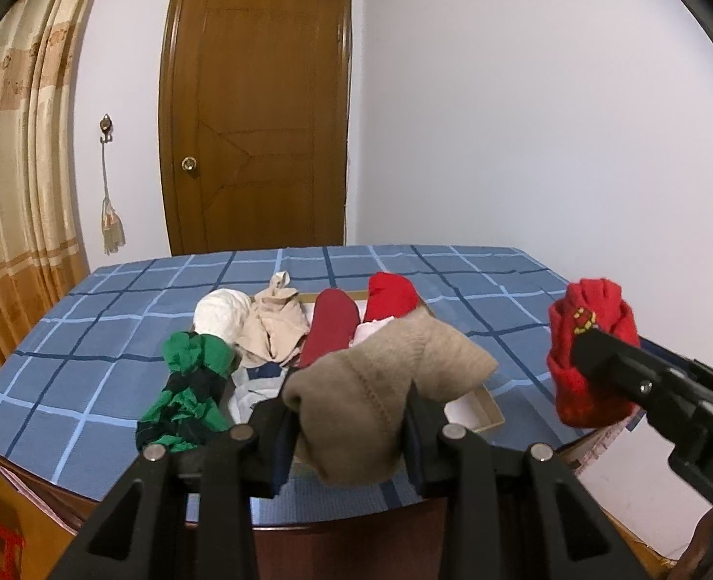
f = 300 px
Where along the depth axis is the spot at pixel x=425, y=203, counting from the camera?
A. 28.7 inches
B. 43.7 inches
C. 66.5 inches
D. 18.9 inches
B. 43.7 inches
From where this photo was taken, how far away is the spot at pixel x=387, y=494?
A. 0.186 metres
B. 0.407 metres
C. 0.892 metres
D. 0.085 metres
A. 0.186 metres
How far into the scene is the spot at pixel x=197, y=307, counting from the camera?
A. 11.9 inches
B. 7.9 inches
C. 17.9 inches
A. 11.9 inches
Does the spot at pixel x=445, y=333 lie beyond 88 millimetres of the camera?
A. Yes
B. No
A. Yes
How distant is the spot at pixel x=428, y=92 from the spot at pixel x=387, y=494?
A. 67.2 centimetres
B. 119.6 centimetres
B. 119.6 centimetres
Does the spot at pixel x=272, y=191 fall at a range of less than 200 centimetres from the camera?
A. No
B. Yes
B. Yes
